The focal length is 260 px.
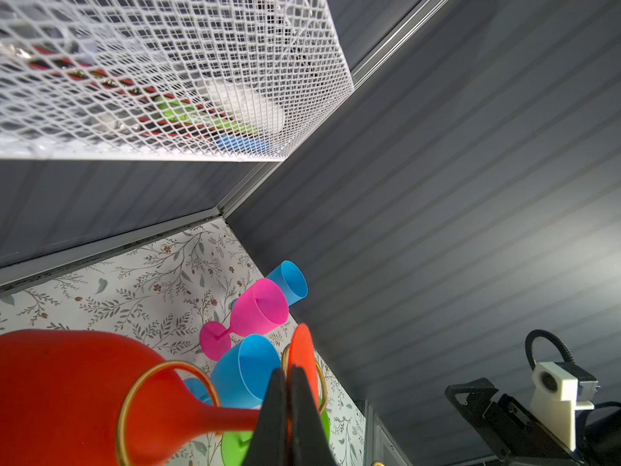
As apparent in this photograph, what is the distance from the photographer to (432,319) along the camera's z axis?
73.9cm

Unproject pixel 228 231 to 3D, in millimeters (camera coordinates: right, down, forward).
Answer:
(-242, -5, 742)

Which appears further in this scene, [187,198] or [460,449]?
[460,449]

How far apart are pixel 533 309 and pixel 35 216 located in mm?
967

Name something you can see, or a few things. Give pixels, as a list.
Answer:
- gold ring [172, 363]

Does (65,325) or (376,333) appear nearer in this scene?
(65,325)

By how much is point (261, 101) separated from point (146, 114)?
0.459 feet

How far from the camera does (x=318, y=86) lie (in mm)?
236

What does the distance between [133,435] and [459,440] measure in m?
0.985

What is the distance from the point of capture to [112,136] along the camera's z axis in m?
0.102

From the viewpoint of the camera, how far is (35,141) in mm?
75

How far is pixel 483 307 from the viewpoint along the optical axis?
0.702 m

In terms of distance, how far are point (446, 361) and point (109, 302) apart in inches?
32.06

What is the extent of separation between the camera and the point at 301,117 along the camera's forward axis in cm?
27.4

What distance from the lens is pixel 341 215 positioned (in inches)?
29.09

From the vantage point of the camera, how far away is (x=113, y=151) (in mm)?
103

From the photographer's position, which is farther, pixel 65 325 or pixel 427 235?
pixel 427 235

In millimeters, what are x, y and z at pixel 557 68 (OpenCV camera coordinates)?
(489, -307, 568)
